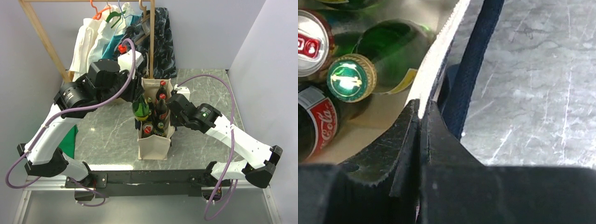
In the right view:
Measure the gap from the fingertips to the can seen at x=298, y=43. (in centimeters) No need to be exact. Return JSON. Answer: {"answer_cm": 14}
